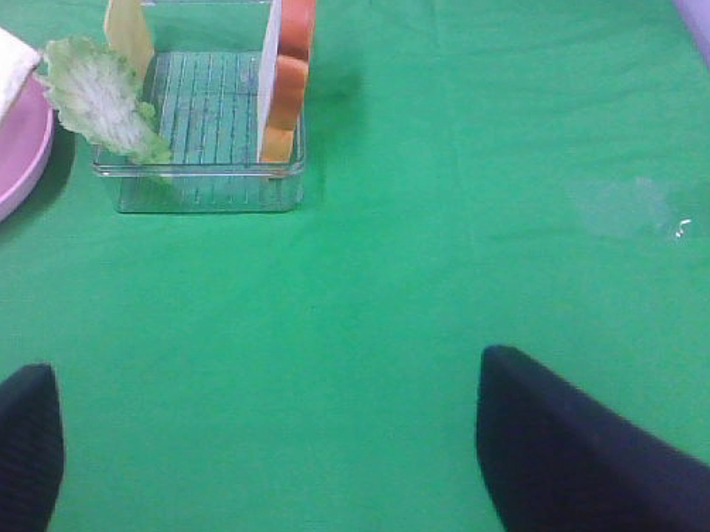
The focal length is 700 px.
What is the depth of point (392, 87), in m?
0.536
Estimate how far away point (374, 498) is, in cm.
34.1
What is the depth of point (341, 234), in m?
0.446
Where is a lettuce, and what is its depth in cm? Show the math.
Location: (91, 82)
Edge pixels: (65, 38), (131, 160)
Apparent size = √((131 - 65)² + (160 - 38)²) = 139 px
True size ≈ 8.9 cm
Depth = focal length · true size / apparent size = 700 · 8.9 / 139 = 44.8 cm
